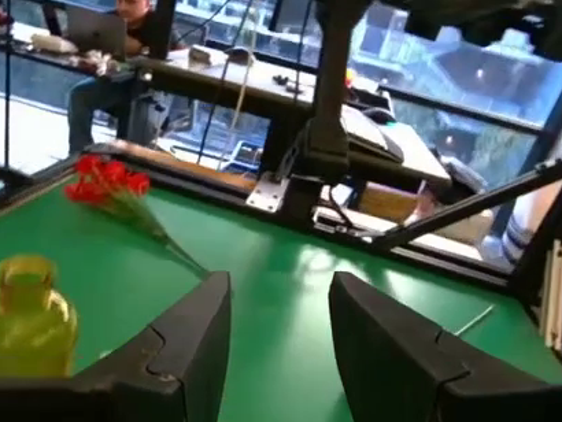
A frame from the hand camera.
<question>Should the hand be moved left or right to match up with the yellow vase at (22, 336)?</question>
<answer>left</answer>
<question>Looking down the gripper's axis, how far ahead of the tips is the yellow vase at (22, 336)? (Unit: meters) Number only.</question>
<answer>0.12</answer>
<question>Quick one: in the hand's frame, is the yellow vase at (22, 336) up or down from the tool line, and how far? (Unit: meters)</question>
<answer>down by 0.10</answer>
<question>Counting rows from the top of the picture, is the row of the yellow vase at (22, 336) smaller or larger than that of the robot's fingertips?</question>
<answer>larger</answer>
